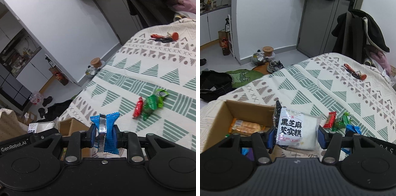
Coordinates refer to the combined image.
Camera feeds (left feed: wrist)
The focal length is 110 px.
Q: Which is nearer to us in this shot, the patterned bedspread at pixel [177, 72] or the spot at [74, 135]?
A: spot at [74, 135]
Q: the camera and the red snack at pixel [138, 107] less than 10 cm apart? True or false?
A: false
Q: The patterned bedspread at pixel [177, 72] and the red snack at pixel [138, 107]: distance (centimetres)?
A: 17.3
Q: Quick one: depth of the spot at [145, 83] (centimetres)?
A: 34.0
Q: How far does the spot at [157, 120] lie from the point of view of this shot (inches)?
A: 9.7
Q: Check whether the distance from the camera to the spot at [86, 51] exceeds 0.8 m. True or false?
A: true
